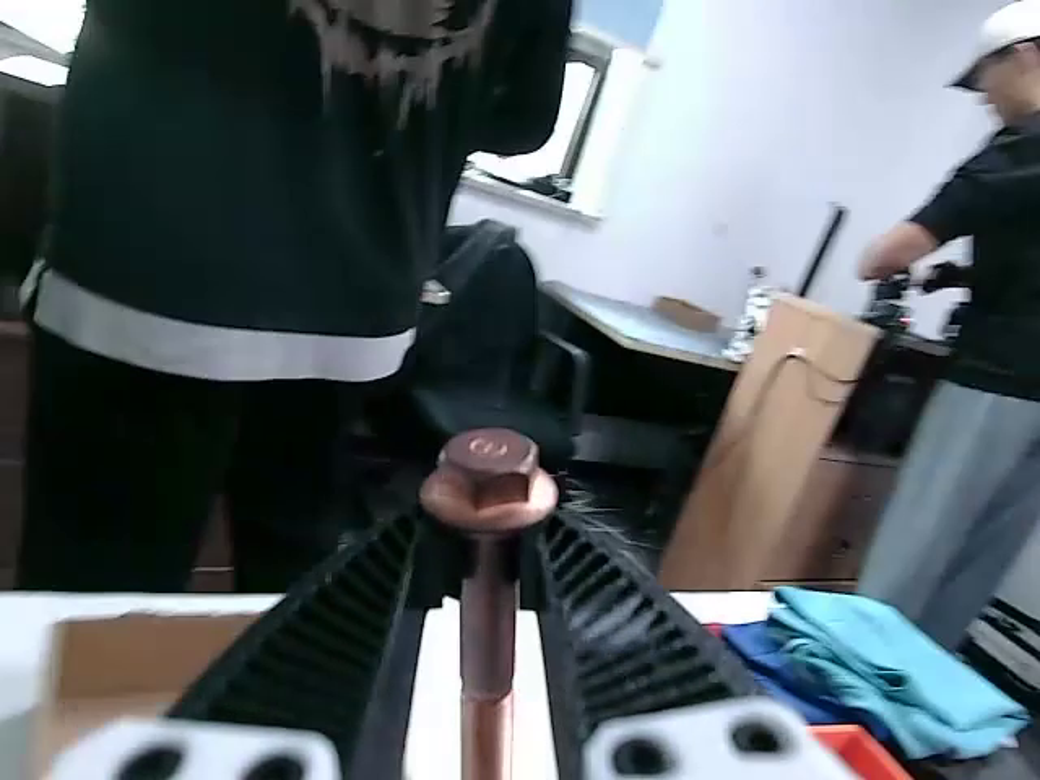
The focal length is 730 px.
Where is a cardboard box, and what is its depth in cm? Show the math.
Pixel: (688, 316)
Opposite edges: (656, 303), (717, 327)
Span in pixels = sqrt((717 - 656)^2 + (327 - 303)^2) = 66 px
True span: about 21.7 cm
Depth = focal length * true span / span in pixels = 730 * 21.7 / 66 = 240.0 cm
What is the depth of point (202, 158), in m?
0.450
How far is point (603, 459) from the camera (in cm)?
257.9
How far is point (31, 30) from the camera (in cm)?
143.8
